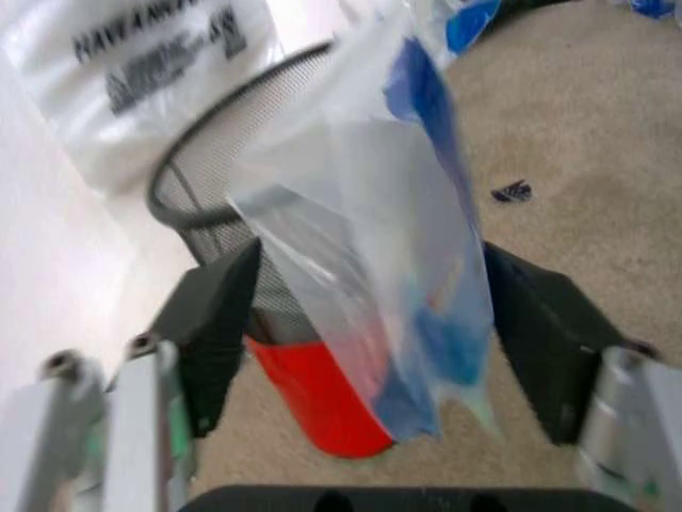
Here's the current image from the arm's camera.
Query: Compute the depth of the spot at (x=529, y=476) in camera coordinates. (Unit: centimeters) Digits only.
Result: 30.4
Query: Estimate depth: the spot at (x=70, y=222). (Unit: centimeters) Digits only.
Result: 43.2
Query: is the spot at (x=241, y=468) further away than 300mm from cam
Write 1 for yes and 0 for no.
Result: 1
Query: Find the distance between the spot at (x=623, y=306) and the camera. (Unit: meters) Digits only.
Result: 0.371
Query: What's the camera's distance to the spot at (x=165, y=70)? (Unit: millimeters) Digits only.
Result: 443
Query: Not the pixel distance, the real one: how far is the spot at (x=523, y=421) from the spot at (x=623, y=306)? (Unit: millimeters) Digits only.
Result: 156
